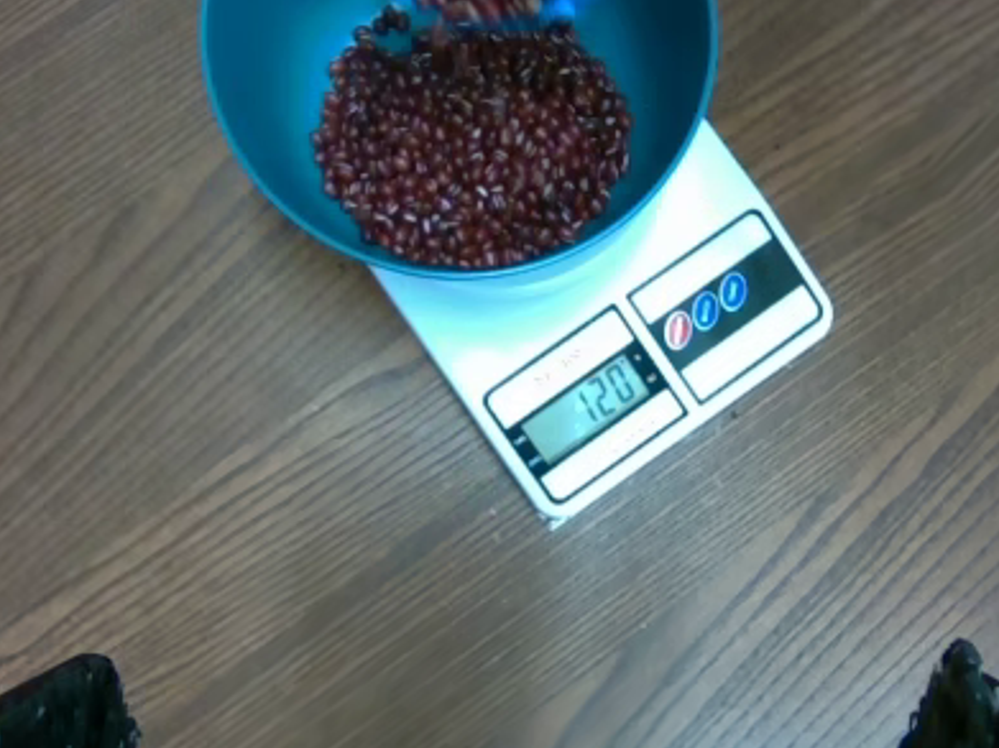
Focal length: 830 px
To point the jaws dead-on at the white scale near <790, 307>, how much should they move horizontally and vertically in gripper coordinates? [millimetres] right 108 millimetres / down 44 millimetres
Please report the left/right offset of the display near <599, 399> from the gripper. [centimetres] right 2.6 centimetres
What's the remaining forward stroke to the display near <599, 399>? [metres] 0.242 metres
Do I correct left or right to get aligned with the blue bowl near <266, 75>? left
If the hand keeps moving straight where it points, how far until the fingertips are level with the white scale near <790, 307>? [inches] 10.5 inches
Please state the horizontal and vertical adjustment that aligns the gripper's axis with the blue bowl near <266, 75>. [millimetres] left 98 millimetres / up 50 millimetres
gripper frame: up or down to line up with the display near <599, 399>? down
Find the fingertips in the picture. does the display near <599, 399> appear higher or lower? higher
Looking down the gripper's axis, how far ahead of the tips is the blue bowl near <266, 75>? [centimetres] 25.1 centimetres
